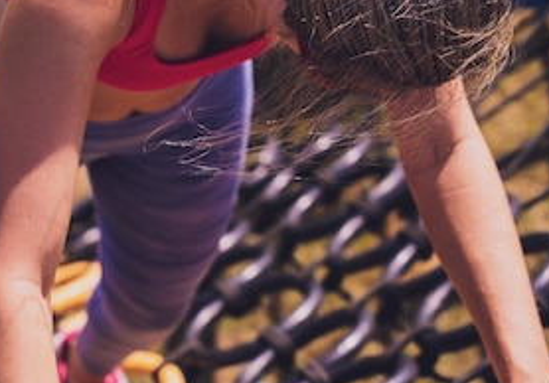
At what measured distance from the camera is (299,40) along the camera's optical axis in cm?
125

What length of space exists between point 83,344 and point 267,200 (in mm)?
676

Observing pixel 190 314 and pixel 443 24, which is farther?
pixel 190 314

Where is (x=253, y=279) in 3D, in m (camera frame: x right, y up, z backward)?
(-0.03, -0.14, -2.61)

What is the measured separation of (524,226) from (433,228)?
4.21ft

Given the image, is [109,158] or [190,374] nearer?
[109,158]

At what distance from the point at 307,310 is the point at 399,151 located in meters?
0.93

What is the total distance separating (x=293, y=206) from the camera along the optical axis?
2720 millimetres

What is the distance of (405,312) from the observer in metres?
2.67

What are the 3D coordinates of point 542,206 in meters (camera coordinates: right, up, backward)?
(0.47, -0.03, -2.87)

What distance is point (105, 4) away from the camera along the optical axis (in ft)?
4.34

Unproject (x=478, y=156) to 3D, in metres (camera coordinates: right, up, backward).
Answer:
(0.20, 0.03, -1.59)

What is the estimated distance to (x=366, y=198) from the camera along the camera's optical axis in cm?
269

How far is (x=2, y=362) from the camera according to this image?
1.30 metres

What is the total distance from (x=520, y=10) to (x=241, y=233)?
770 mm

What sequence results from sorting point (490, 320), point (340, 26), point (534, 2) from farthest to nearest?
point (534, 2), point (490, 320), point (340, 26)

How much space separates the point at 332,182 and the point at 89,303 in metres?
0.80

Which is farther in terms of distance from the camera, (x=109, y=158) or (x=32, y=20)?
(x=109, y=158)

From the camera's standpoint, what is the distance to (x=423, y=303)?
7.84 feet

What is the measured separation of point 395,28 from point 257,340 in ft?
4.20

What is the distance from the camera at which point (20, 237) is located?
51.8 inches

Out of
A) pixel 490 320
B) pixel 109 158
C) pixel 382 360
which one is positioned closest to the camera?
pixel 490 320

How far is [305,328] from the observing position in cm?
245
